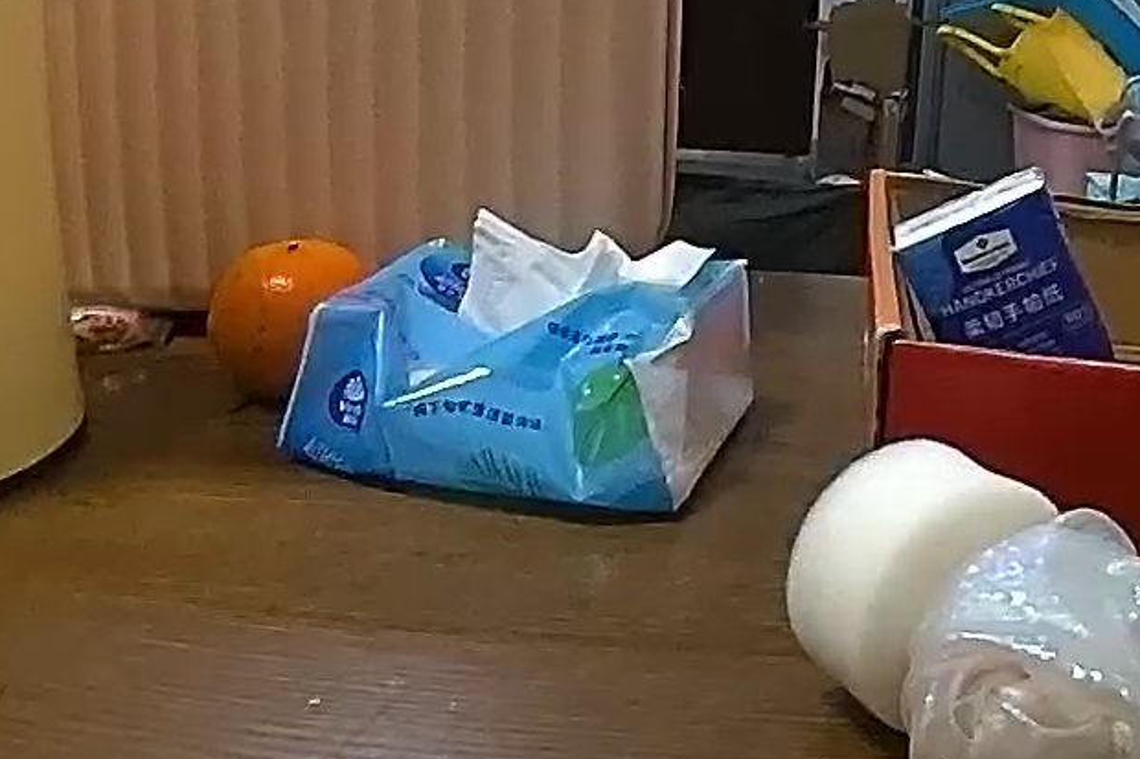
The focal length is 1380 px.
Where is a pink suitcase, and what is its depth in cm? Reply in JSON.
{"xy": [377, 21], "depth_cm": 48.3}
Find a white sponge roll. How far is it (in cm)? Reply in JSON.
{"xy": [901, 572], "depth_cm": 27.7}
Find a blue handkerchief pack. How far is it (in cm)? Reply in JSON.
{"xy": [1003, 269], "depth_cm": 42.8}
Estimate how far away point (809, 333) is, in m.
0.560
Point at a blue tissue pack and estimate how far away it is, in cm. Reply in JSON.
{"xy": [524, 370], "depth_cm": 39.7}
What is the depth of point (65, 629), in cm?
33.1
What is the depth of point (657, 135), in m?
0.515
